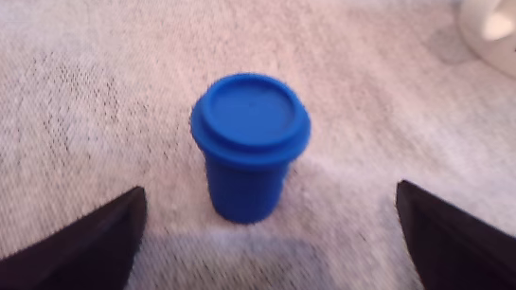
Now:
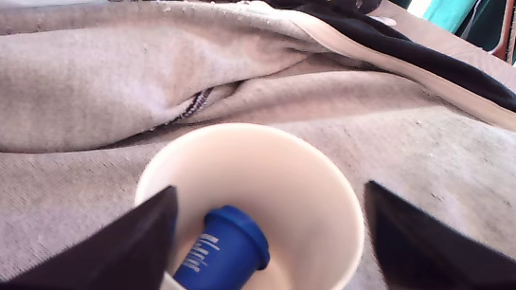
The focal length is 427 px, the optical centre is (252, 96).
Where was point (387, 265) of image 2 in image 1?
on the gripper
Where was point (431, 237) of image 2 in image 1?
on the gripper
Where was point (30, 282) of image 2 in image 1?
on the gripper
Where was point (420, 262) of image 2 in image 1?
on the gripper
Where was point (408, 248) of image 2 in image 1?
on the gripper
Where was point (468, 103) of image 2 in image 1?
out of view
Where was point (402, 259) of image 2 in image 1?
on the gripper
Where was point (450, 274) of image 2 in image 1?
on the gripper
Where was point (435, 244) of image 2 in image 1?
on the gripper
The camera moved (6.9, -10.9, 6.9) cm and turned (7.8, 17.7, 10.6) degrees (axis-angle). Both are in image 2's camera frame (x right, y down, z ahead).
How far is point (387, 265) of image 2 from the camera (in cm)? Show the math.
Match in image 1: it moves with the camera, so can't triangulate
Estimated depth ≈ 11.3 cm
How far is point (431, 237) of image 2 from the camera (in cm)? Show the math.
Match in image 1: it moves with the camera, so can't triangulate
Estimated depth ≈ 9.3 cm
